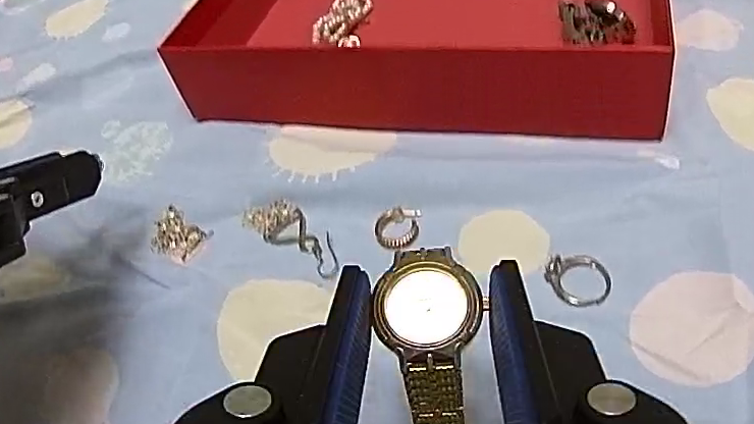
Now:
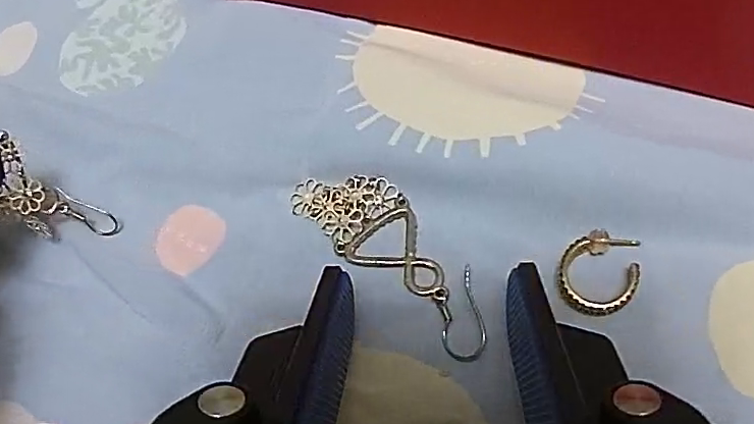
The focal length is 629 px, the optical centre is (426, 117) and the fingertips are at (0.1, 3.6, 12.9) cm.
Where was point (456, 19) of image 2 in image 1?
[328, 116]
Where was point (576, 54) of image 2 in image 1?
[390, 122]
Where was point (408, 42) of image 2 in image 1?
[299, 132]
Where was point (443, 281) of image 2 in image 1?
[318, 243]
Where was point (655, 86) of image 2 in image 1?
[439, 132]
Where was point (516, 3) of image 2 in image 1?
[362, 102]
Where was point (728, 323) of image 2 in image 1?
[469, 245]
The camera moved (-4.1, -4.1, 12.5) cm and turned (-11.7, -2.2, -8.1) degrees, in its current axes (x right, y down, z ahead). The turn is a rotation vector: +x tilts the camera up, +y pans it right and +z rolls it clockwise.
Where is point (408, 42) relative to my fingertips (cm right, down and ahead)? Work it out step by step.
Match in image 1: (299, 132)
Lens distortion: small
Without the rotation = (299, 132) rotated by (11.7, 2.2, 8.1) degrees = (330, -14)
Parallax in x = 330 - 408 = -78 px
Pixels from centre = 330 - 426 = -96 px
Depth = (focal length × move right - pixels from centre × move ahead) / parallax = (629 × (-4.1) - (-96) × 12.5) / (-78) = (-2578.9 - (-1200)) / (-78) = -1378.9 / (-78) = 17.7 cm
Right of the camera = (x - centre x) × depth / focal length = (408 - 426) × 17.7 / 629 = -0.5 cm
Down from the camera = (y - centre y) × depth / focal length = (42 - 117) × 17.7 / 629 = -2.1 cm
Offset = (right, down, depth) - fingertips = (-0.5, -2.1, 17.7) - (0.1, 3.6, 12.9) = (-0.6, -5.7, 4.8) cm
Between the fingers? no
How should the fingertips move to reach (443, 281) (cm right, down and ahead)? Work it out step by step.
Match in image 1: (318, 243)
Lens distortion: small
Without the rotation = (318, 243) rotated by (11.7, 2.2, 8.1) degrees = (337, 99)
Parallax in y = 99 - 281 = -182 px
Pixels from centre = 99 - 117 = -18 px
Depth = (focal length × move down - pixels from centre × move ahead) / parallax = (629 × (-4.1) - (-18) × 12.5) / (-182) = (-2578.9 - (-225)) / (-182) = -2353.9 / (-182) = 12.9 cm
Right of the camera = (x - centre x) × depth / focal length = (443 - 426) × 12.9 / 629 = 0.3 cm
Down from the camera = (y - centre y) × depth / focal length = (281 - 117) × 12.9 / 629 = 3.4 cm
Offset = (right, down, depth) - fingertips = (0.3, 3.4, 12.9) - (0.1, 3.6, 12.9) = (0.2, -0.2, 0.0) cm
Between the fingers? yes
